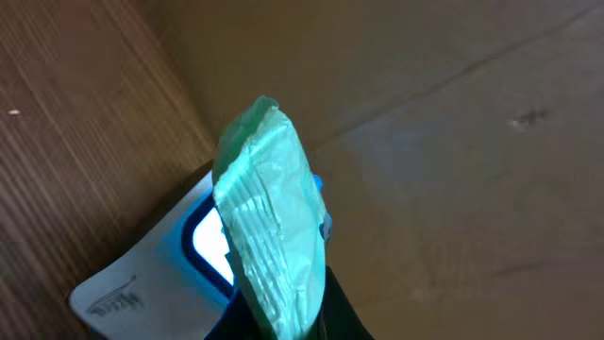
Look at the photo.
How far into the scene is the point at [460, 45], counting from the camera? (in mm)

~196 mm

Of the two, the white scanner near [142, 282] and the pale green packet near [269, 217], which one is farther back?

the white scanner

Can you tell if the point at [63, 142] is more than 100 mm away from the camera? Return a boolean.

true

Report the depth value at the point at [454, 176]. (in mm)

~218 mm

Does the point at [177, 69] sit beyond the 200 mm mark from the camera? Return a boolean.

true

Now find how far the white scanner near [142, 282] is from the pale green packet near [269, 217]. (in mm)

~103 mm

